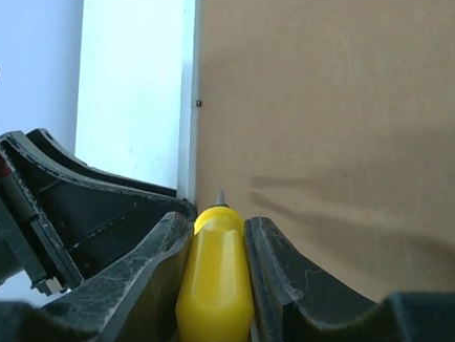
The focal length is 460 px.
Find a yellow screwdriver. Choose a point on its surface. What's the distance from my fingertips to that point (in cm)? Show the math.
Where the fingertips would meet: at (216, 224), depth ~ 14.9 cm
Yellow screwdriver: at (215, 304), depth ~ 9.9 cm
Ahead = object depth - fingertip depth = 9.9 - 14.9 = -5.0 cm
Right of the fingertips ~ 0.1 cm
Down from the fingertips ~ 1.1 cm
Straight-line distance = sqrt(ahead**2 + right**2 + down**2) = sqrt((-5.0)**2 + 0.1**2 + 1.1**2) = 5.1 cm
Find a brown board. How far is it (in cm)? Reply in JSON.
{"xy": [437, 52], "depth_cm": 15.0}
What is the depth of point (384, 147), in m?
0.167
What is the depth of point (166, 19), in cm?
41.6
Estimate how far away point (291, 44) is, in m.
0.218
